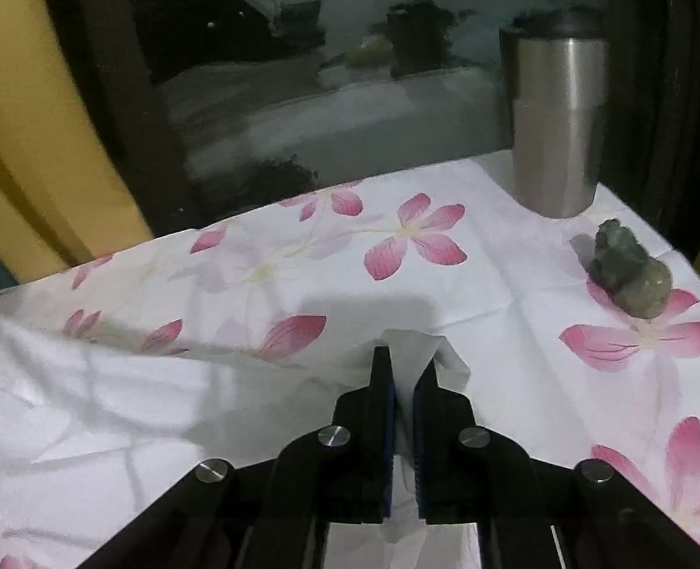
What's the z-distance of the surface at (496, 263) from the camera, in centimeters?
about 26.5 centimeters

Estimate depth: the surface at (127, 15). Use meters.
about 0.316 meters

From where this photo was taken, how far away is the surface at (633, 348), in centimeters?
about 18.1 centimeters

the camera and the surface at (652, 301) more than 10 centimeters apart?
yes

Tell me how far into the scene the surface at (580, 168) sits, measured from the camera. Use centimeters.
about 25.4 centimeters

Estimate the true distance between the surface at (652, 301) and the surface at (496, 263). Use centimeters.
about 11.4 centimeters

